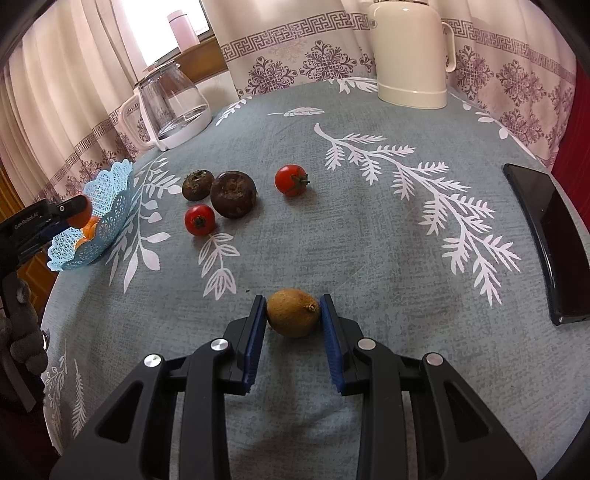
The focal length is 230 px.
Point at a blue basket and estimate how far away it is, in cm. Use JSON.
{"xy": [109, 192], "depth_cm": 31.1}
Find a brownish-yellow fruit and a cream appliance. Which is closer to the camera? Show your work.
Brownish-yellow fruit: pixel (291, 310), depth ~ 10.7 cm
Cream appliance: pixel (400, 72), depth ~ 23.9 cm
Compare the depths: 10.7 < 23.9
Answer: brownish-yellow fruit
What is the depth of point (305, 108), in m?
0.326
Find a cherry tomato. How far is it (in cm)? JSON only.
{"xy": [199, 217], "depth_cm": 18.1}
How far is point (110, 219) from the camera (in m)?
0.213
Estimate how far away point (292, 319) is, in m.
0.107
